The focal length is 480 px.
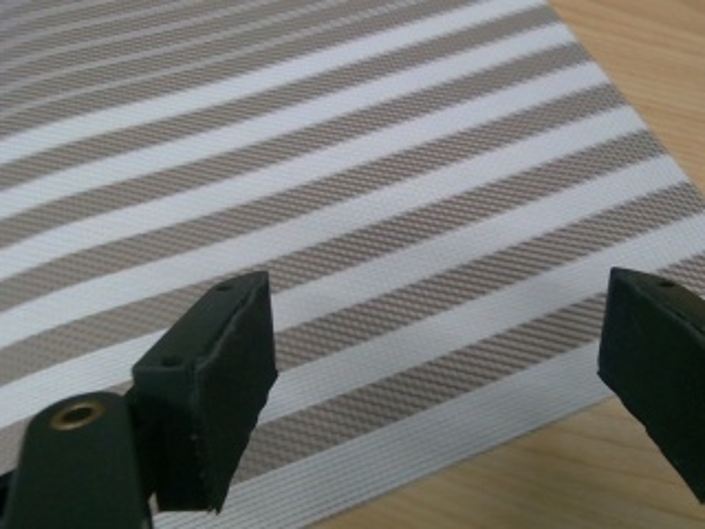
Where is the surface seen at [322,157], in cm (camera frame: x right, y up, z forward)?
(-1.0, 3.6, 16.3)

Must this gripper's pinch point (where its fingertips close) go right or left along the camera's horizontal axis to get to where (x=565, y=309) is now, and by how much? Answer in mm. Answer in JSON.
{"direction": "right", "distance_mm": 41}

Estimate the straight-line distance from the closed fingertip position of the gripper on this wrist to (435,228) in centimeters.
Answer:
4.0

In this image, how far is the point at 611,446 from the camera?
0.115m

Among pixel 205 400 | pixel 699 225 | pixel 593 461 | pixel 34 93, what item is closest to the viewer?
pixel 205 400

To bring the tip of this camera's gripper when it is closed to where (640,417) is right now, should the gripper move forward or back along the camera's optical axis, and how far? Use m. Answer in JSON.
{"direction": "back", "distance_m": 0.033}

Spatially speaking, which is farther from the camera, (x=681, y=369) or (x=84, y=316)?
(x=84, y=316)

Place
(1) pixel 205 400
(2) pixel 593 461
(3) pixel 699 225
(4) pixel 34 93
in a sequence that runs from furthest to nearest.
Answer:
(4) pixel 34 93 → (3) pixel 699 225 → (2) pixel 593 461 → (1) pixel 205 400

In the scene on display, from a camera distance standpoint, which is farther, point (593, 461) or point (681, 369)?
point (593, 461)

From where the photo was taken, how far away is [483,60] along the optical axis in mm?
173

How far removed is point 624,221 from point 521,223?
32 millimetres

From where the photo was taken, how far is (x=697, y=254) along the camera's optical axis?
132 millimetres

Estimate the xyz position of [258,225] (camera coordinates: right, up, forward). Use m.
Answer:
(-0.029, 0.012, 0.154)

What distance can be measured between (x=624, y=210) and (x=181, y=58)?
170mm

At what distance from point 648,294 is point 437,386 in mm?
63

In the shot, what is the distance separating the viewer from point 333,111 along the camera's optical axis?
0.561 ft

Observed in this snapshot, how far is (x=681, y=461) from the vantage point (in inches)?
2.66

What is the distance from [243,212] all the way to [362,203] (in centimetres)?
3.8

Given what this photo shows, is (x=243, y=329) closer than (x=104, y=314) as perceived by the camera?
Yes

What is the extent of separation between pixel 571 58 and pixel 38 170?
19.3 cm

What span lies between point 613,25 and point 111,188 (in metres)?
0.192

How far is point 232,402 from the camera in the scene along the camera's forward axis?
3.00 inches

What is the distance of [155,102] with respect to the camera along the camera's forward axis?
7.14 inches

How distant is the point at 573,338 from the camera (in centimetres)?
12.7

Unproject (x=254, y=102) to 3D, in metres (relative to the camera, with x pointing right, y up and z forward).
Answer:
(-0.035, 0.059, 0.177)

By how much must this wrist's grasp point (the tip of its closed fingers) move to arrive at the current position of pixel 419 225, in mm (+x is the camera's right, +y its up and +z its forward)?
(2, 18, 36)

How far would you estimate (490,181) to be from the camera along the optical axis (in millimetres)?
151
